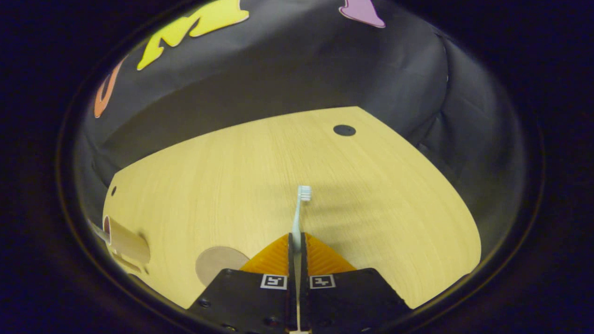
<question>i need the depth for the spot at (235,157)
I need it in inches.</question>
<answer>12.7 inches.</answer>
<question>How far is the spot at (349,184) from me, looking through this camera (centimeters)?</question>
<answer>24.3 centimeters.</answer>
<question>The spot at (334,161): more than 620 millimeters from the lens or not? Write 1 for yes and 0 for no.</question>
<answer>0</answer>
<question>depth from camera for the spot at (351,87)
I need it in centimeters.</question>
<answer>37.3 centimeters.</answer>
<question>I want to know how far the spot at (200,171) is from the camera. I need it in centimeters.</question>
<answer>30.1 centimeters.</answer>
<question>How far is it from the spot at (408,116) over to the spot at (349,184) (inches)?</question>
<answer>18.2 inches.</answer>
